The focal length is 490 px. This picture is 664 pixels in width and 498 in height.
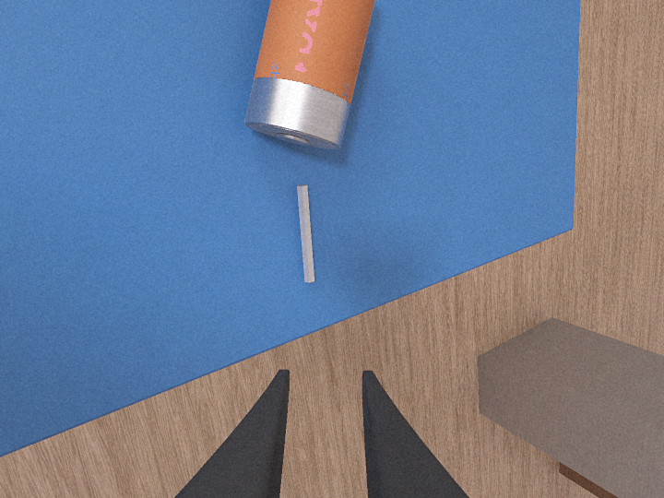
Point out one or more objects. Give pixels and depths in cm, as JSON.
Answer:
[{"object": "battery", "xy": [308, 70], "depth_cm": 14.6}]

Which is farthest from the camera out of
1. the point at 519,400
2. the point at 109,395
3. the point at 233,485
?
the point at 519,400

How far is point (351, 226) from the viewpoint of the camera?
0.669 ft

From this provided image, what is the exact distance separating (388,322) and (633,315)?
1.298 m

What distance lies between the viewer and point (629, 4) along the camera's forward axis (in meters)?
1.551

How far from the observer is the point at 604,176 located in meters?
1.669

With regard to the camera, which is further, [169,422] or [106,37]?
[169,422]

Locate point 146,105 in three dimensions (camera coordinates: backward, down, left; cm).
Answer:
(-15.3, -4.5, 5.8)

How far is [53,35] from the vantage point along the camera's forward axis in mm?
136

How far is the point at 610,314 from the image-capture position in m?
1.879

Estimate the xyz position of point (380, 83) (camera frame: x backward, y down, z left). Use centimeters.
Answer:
(-19.7, -6.7, -2.0)

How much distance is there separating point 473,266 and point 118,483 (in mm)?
984

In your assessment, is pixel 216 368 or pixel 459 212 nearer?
pixel 216 368

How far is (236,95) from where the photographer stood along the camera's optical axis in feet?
0.548

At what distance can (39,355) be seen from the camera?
15.0cm

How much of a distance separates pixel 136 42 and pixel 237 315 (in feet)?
0.322

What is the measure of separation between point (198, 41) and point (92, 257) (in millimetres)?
77

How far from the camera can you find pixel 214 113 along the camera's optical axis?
0.164 metres
